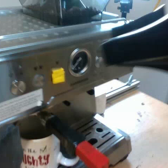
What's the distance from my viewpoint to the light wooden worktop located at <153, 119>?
I'd say 68.0 centimetres.

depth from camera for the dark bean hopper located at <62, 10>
34.5 centimetres or so.

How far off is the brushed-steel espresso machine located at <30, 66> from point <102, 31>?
About 13.3 centimetres, straight-line.

